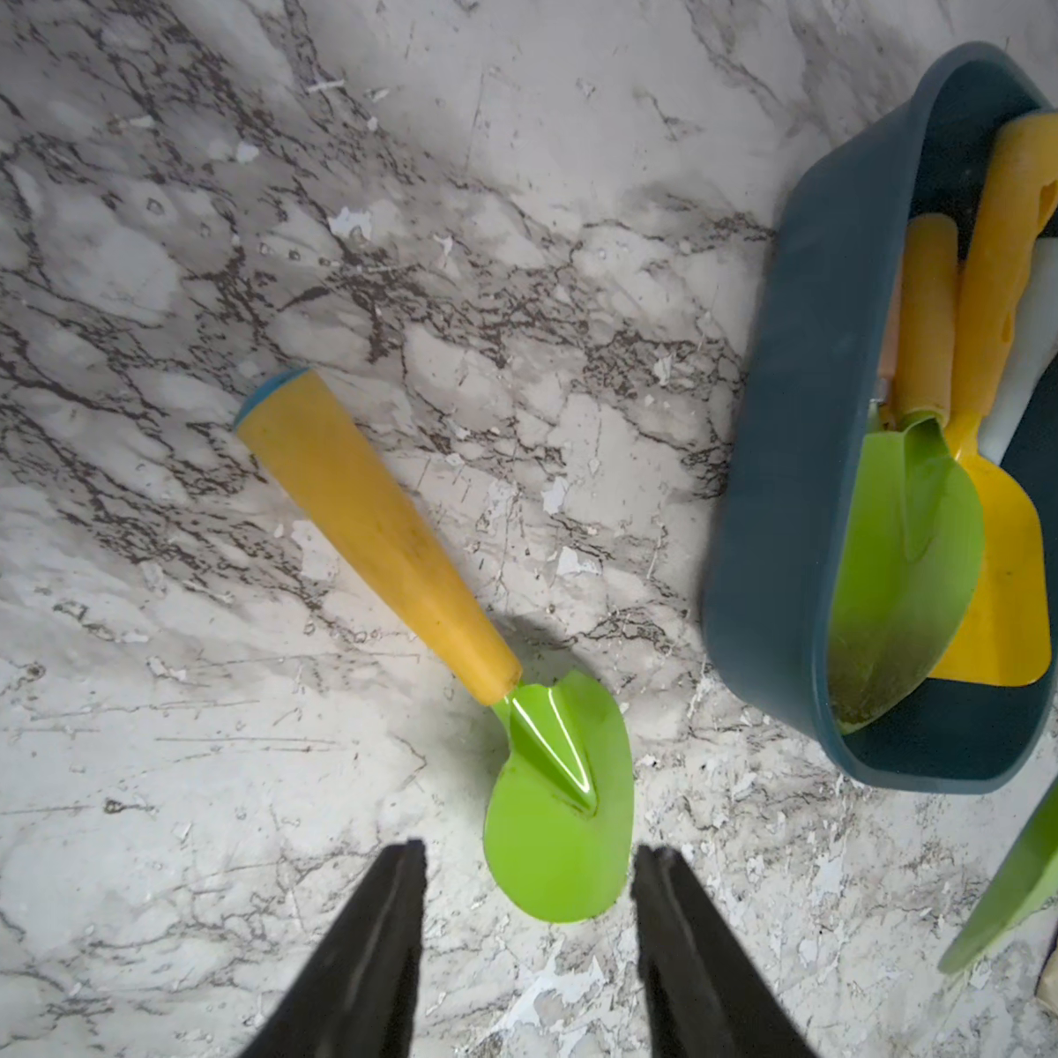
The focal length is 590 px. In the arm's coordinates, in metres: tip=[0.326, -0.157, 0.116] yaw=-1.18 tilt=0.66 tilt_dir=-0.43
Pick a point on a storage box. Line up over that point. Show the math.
Storage box: pixel (771, 512)
Spot straight below the gripper: (364, 702)
Offset right in the picture ≈ 0.133 m
Offset up in the picture ≈ 0.055 m
Picture right, in the arm's axes = (cos(yaw), sin(yaw)) = (cos(-1.18), sin(-1.18)) = (0.381, -0.925)
Picture up, in the arm's axes = (-sin(yaw), cos(yaw)) = (0.925, 0.381)
Move = offset right * picture right + offset up * picture up = 0.133 * (0.381, -0.925) + 0.055 * (0.925, 0.381) = (0.102, -0.102) m
New position = tip + move = (0.326, -0.157) + (0.102, -0.102) = (0.428, -0.259) m
Length of the move = sqrt(0.102^2 + (-0.102)^2) = 0.144 m
Lined up to begin with (within 0.02 m)? 0.144 >= 0.02, so no
